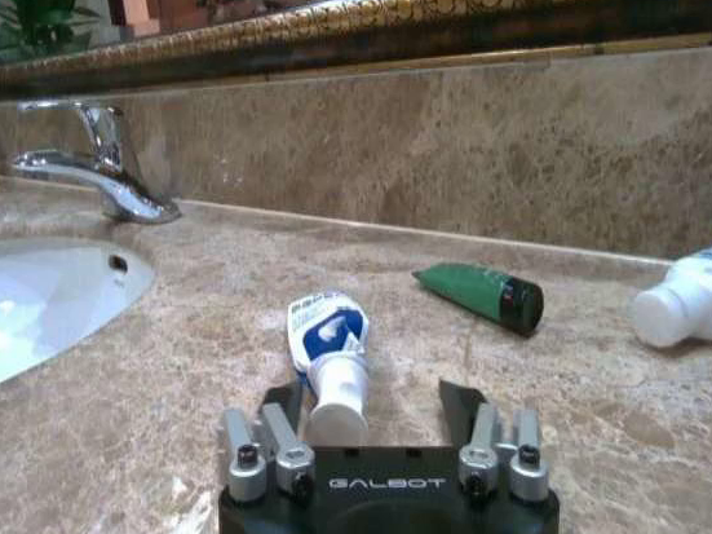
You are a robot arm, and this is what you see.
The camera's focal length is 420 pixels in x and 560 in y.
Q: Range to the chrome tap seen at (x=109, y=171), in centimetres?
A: I'd estimate 54.6 centimetres.
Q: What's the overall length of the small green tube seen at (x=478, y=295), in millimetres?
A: I make the small green tube seen at (x=478, y=295) about 90 millimetres.
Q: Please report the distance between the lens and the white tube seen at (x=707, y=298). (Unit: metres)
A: That's 0.237 metres.
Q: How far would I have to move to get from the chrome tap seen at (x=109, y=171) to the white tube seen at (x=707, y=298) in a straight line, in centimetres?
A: Just about 61.1 centimetres.
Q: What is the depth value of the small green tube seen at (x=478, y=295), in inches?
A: About 11.5 inches from the camera.
